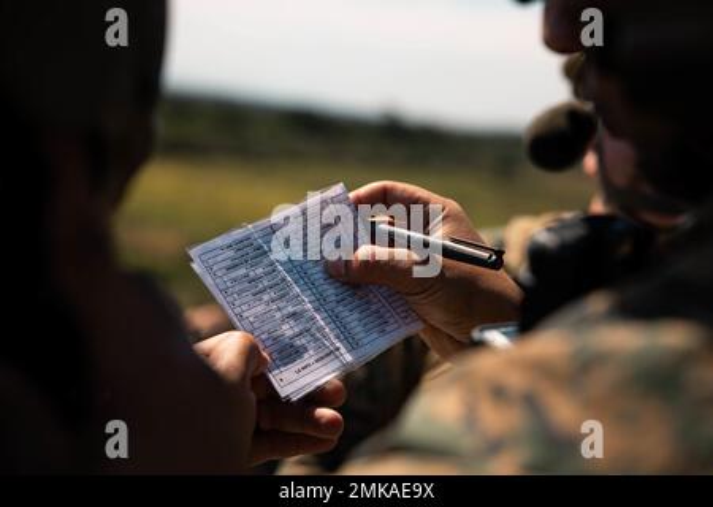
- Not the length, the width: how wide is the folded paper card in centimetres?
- 10.7 cm
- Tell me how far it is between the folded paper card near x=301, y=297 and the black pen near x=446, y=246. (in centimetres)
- 10.9 cm
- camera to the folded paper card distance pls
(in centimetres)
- 109.8 cm
